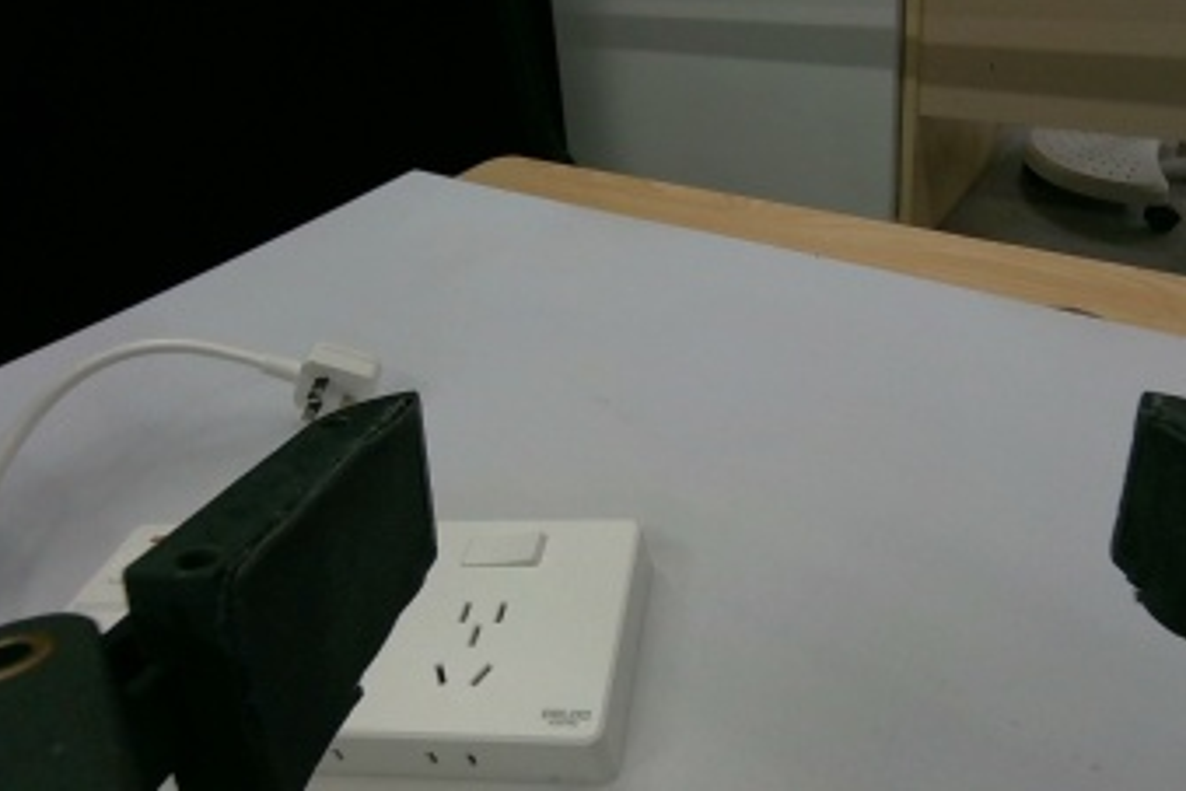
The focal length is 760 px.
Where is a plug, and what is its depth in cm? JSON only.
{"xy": [341, 369], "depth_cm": 37.1}
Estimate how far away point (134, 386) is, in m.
0.444
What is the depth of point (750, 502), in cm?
31.5
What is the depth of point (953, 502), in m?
0.302
